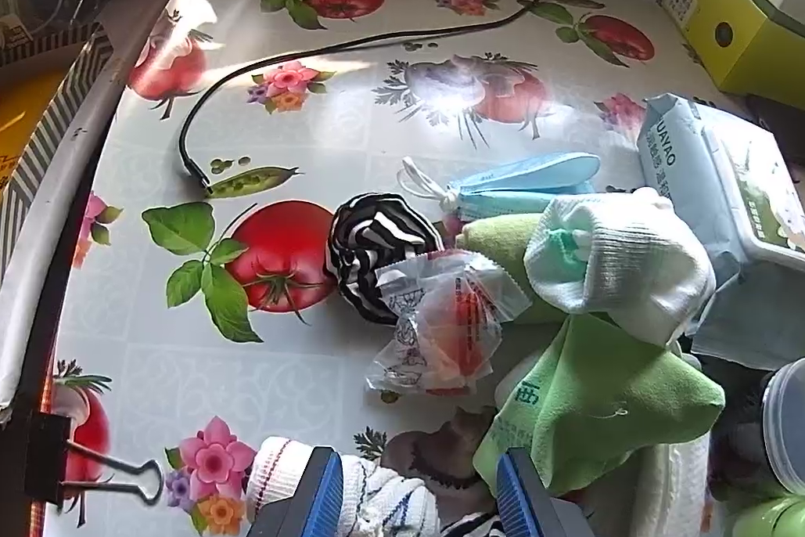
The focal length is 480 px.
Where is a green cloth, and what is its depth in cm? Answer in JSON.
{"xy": [603, 394], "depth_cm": 17.1}
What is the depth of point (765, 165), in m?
0.220
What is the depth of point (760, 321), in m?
0.215
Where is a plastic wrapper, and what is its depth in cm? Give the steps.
Position in the image: (451, 299)
Endpoints: (443, 393), (456, 250)
Apparent span = √((456 − 443)² + (393 − 250)²) = 144 px
Actual span ≈ 6.3 cm
Depth = focal length × actual span ÷ apparent span = 480 × 6.3 ÷ 144 = 21.0 cm
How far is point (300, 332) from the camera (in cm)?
23.8
